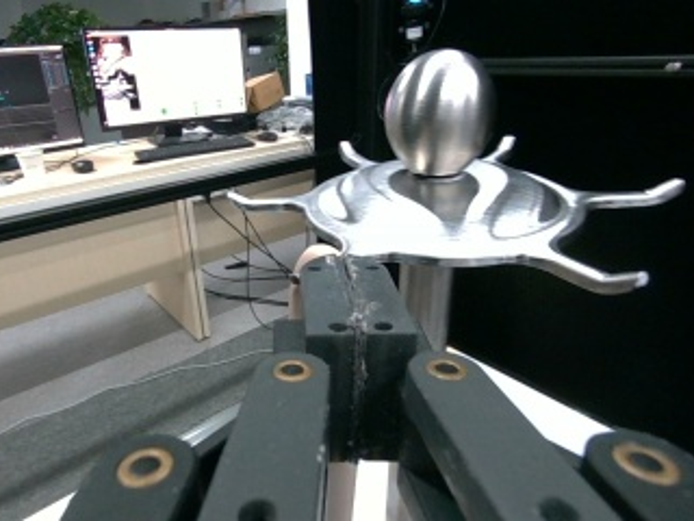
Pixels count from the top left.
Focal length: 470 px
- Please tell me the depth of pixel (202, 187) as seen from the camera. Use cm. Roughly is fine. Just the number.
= 116
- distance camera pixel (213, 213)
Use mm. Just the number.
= 1717
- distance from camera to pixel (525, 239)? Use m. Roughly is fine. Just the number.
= 0.13
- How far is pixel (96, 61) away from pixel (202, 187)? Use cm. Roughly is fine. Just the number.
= 88
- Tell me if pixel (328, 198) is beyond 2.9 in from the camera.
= yep
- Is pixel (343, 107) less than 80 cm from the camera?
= nope
